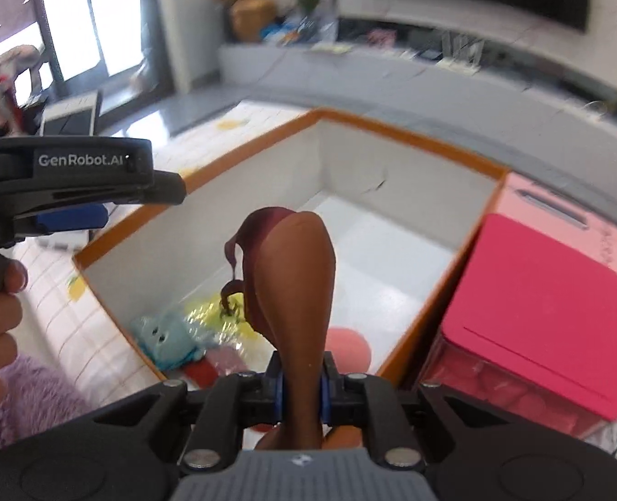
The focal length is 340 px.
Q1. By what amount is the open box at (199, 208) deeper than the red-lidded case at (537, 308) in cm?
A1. 13.5

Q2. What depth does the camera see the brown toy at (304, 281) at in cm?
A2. 11.9

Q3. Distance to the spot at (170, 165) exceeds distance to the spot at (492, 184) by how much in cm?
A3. 25.6

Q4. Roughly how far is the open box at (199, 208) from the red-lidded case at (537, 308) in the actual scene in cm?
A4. 26.8

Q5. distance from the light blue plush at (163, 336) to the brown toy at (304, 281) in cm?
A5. 18.1

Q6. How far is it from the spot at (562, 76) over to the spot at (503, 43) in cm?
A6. 33.9

